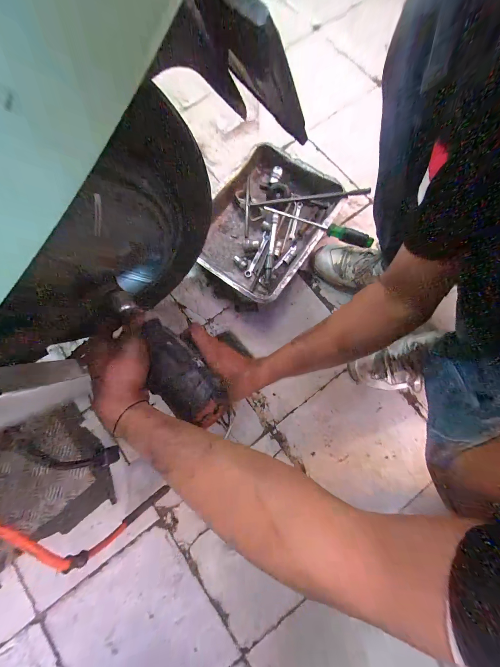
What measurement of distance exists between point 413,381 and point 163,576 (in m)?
0.68

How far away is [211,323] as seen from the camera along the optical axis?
593 mm

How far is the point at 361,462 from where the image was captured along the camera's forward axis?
527 mm

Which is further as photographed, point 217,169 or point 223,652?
point 217,169

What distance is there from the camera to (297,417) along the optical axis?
0.55m

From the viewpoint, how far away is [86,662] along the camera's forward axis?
460 millimetres

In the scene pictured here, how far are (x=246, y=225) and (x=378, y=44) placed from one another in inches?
28.63

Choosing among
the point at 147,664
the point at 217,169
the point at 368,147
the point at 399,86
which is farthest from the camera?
the point at 368,147

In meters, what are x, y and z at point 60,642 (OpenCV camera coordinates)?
(-0.379, 0.619, 0.466)

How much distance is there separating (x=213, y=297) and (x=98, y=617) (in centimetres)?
71.8

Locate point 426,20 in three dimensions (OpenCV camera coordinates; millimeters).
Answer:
(176, -312, 232)

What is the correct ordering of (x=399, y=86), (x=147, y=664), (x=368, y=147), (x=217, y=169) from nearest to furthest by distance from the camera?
(x=399, y=86), (x=147, y=664), (x=217, y=169), (x=368, y=147)

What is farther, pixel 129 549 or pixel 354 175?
pixel 354 175

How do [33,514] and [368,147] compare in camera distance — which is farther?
[368,147]

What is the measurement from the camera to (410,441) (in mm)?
533

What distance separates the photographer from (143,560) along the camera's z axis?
1.627 ft

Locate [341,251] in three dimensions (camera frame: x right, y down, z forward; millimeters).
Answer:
(218, -196, 554)

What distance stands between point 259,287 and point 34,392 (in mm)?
463

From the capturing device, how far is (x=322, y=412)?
55.3 centimetres

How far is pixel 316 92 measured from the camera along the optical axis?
2.451ft

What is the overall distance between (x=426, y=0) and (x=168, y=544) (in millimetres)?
892

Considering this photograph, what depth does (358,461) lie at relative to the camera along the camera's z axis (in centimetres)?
52.7

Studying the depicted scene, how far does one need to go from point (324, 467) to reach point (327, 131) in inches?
42.26
